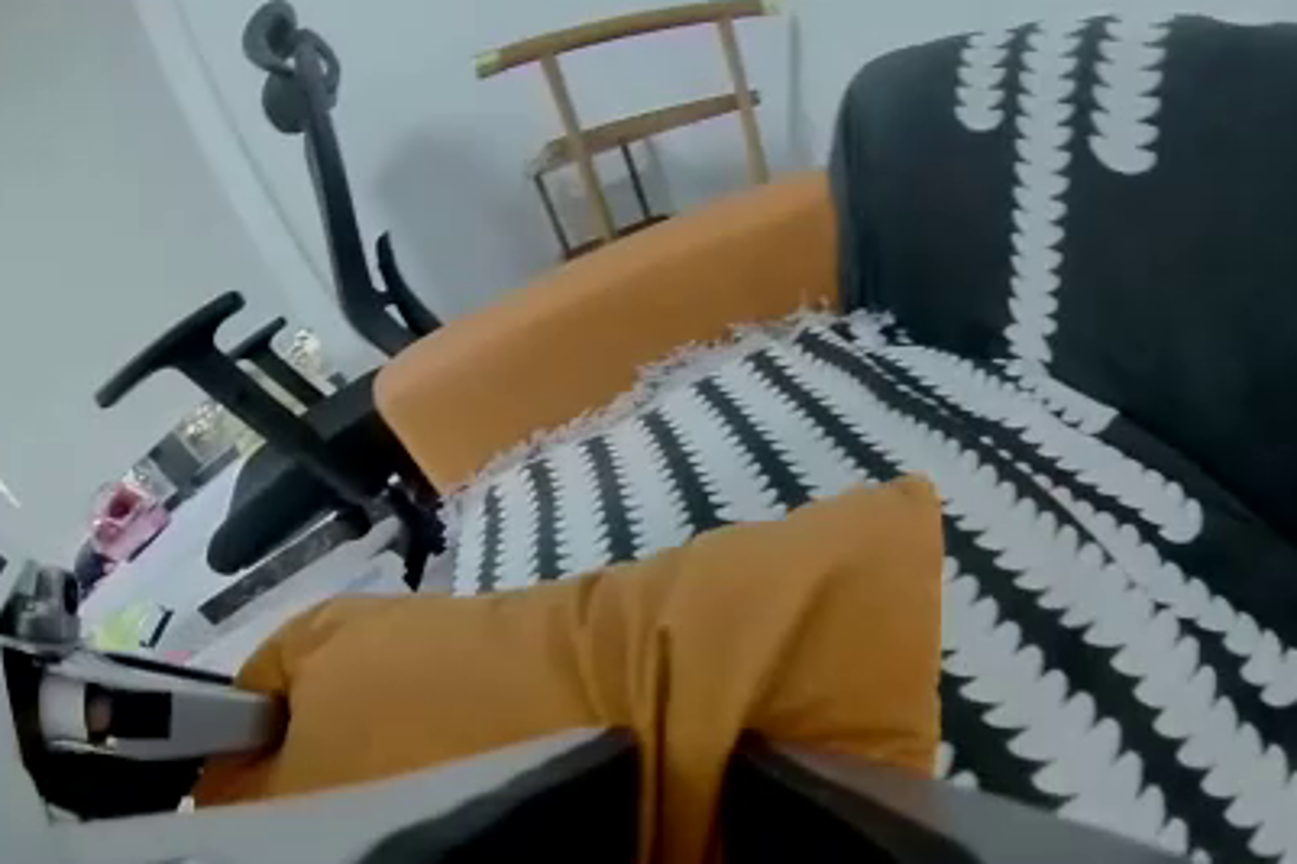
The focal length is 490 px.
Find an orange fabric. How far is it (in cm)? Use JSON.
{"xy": [522, 367], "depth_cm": 48.1}
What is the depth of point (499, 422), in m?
0.50
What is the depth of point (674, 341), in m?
0.51
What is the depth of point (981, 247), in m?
0.35
